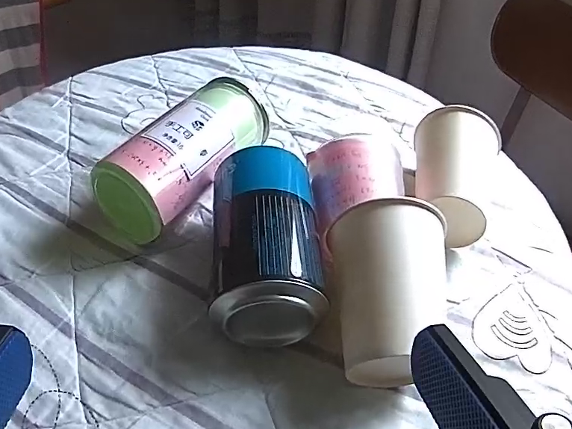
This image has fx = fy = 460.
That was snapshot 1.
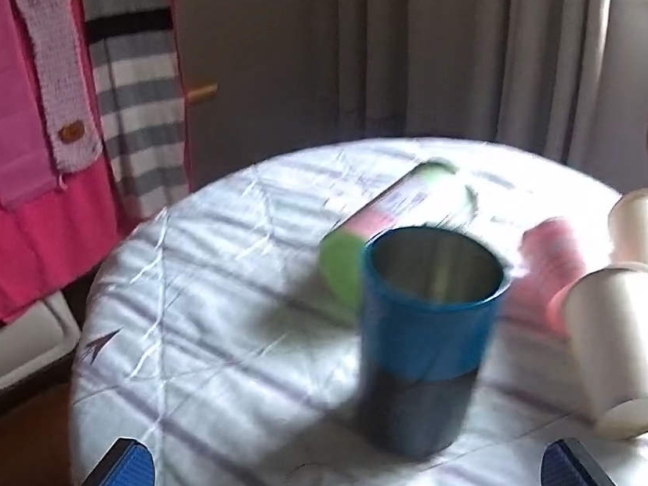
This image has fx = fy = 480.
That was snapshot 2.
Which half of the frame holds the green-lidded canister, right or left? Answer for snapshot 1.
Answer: Left.
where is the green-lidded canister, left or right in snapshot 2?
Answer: Right.
